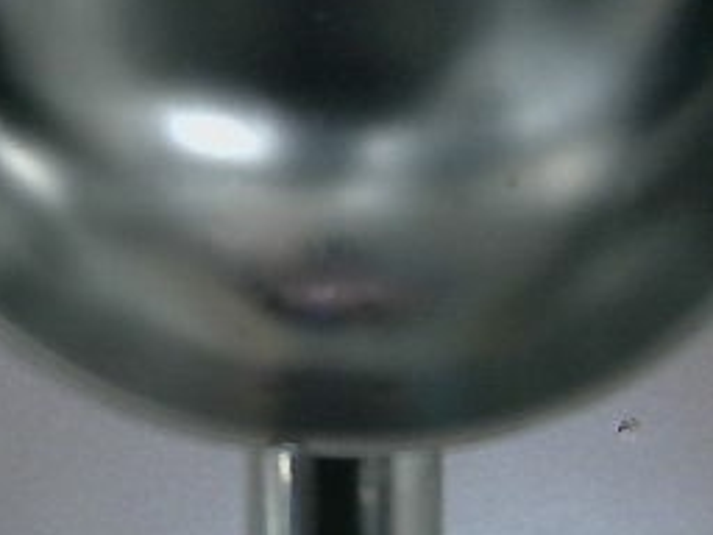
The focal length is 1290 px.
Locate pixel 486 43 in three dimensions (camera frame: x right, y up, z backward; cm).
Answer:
(1.3, 2.2, -12.9)

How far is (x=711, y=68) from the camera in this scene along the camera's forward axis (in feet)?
0.445

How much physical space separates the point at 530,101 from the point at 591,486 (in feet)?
1.126

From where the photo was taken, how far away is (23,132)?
12.7 cm

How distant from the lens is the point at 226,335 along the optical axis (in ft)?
0.417

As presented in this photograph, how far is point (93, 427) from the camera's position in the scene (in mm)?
446

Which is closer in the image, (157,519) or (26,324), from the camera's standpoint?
(26,324)

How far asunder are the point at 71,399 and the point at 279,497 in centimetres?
34.4

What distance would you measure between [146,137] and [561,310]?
1.78 inches

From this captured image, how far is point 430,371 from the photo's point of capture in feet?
0.425

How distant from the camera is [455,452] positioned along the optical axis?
44.9cm

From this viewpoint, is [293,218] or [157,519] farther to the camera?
[157,519]

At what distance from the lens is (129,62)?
0.414 feet

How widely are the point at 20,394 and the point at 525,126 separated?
1.118 ft

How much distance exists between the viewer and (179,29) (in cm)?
12.6

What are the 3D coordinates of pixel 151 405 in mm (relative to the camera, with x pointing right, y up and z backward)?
(-21, -14, -130)

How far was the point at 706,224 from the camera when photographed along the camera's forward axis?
0.138 metres

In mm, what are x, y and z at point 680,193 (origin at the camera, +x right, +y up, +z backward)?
(33, 8, -136)

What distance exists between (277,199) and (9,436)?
34.8 centimetres

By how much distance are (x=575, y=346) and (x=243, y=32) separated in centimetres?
4.7
